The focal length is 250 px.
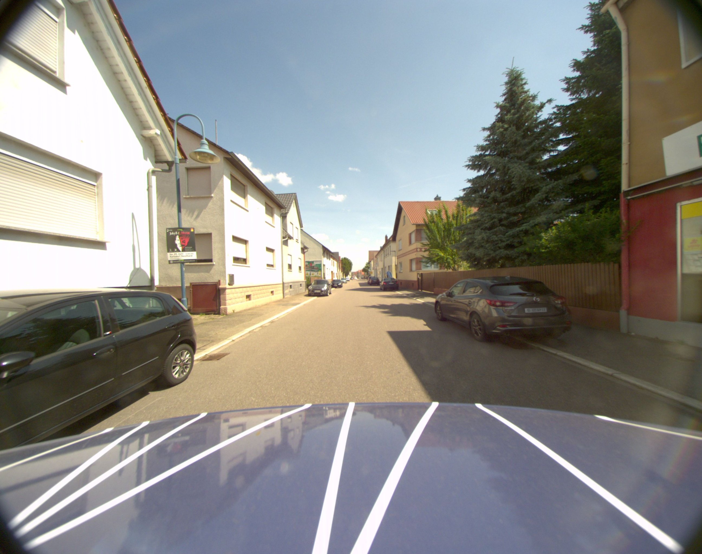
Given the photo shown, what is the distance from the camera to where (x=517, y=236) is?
347 inches

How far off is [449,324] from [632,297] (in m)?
4.22

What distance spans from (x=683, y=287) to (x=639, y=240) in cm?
119

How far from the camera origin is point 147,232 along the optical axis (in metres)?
6.40

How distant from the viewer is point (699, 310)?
4658 mm

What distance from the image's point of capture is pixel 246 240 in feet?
41.1

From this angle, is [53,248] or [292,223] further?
[292,223]

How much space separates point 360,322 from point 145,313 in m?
6.33

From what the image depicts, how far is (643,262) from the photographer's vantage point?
5273mm

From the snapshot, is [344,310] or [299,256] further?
[299,256]

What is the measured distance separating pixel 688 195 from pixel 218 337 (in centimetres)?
1091

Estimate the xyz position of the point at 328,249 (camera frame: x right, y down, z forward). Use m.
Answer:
(-4.46, -5.60, 45.79)

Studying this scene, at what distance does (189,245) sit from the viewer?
575 cm

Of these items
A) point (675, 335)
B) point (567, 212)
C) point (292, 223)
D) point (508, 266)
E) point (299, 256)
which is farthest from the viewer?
point (299, 256)

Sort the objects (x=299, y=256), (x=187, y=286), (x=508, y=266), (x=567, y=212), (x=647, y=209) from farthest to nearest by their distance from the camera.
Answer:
1. (x=299, y=256)
2. (x=187, y=286)
3. (x=508, y=266)
4. (x=567, y=212)
5. (x=647, y=209)

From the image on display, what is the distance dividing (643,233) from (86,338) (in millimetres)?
9518

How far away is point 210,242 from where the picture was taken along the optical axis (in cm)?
1045

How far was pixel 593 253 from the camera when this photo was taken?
6010 millimetres

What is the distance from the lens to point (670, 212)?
4.80 metres

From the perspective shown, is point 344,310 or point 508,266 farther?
point 344,310

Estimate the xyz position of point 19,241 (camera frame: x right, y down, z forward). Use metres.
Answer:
(-5.34, -0.61, 3.96)

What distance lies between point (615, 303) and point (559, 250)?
1.71 metres

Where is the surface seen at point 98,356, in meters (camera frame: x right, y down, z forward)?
(-2.68, 0.82, 2.61)
